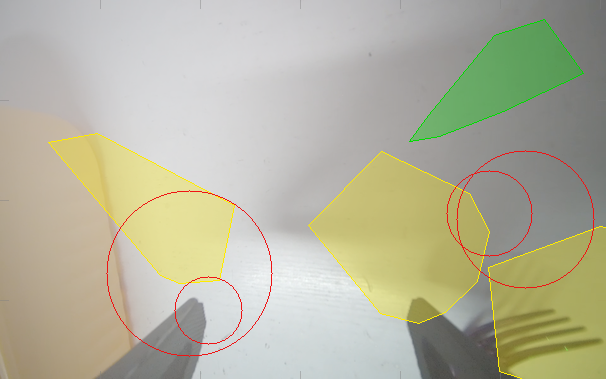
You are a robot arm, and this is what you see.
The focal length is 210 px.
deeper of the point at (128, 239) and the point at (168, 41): The point at (128, 239)
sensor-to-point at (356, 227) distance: 0.115 m
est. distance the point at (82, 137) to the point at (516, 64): 0.247 m
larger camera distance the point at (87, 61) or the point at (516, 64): The point at (87, 61)
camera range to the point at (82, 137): 0.145 m
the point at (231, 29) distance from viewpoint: 0.117 m
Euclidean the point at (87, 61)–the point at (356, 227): 0.207 m
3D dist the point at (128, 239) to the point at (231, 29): 0.155 m
